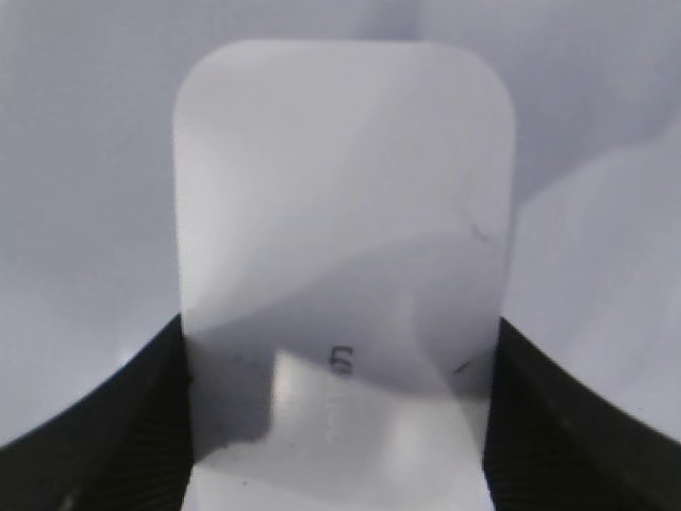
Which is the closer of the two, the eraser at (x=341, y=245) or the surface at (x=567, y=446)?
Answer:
The surface at (x=567, y=446) is closer.
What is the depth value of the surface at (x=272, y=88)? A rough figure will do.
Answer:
About 9 cm from the camera.
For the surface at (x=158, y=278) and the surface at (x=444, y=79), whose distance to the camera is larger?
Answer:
The surface at (x=158, y=278), by depth.
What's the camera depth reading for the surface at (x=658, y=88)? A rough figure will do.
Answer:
The depth is 15 cm.
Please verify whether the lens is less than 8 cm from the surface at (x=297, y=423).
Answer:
Nope
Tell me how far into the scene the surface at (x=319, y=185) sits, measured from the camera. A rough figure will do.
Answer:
It's roughly 9 cm from the lens.
